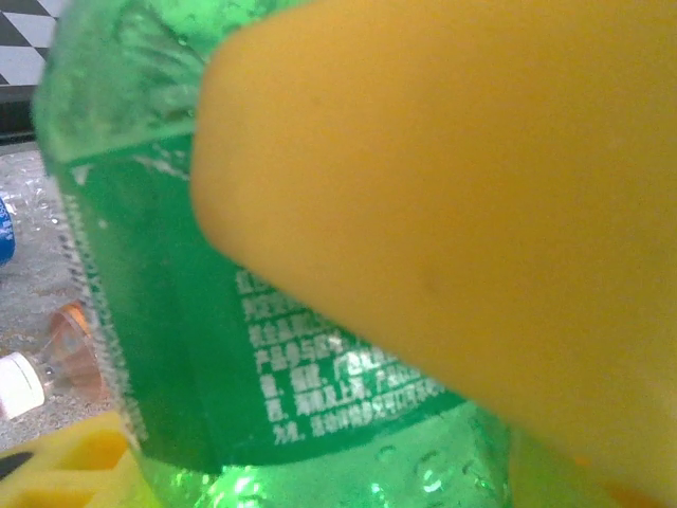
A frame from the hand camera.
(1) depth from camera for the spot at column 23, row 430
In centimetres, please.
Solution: roughly 22.7 cm
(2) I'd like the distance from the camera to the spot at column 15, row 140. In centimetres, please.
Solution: roughly 32.1 cm
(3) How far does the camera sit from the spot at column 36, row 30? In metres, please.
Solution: roughly 0.349 m
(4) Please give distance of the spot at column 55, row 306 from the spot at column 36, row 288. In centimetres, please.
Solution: roughly 1.7 cm
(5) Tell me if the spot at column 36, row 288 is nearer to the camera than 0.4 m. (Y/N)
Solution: Y
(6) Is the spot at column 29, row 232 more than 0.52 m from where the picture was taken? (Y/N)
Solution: N
